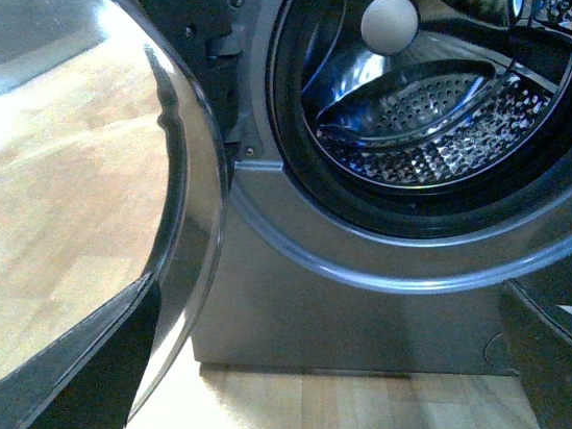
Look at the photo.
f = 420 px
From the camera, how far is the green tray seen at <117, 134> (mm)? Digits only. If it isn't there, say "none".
none

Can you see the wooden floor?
Yes.

